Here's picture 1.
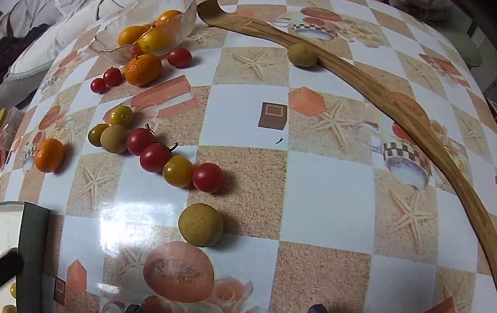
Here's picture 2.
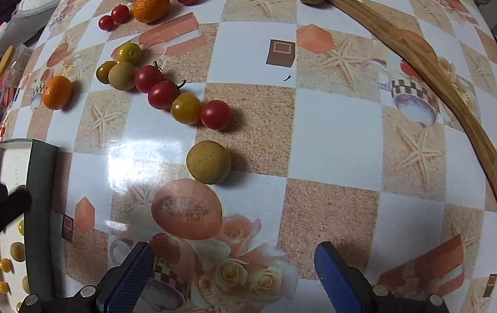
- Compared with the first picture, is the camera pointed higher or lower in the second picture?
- lower
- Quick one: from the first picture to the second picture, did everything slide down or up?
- up
